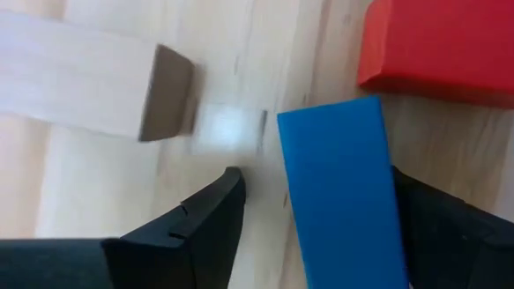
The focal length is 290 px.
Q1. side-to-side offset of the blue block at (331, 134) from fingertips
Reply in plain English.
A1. For the blue block at (331, 134): 0.2 cm to the right.

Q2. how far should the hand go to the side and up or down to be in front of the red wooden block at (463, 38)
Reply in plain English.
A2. You'd go 3.3 cm to the right and 5.4 cm up.

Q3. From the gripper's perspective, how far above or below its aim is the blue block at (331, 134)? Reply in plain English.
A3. Go 2.9 cm up.

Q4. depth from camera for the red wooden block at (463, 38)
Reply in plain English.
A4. 6.8 cm.

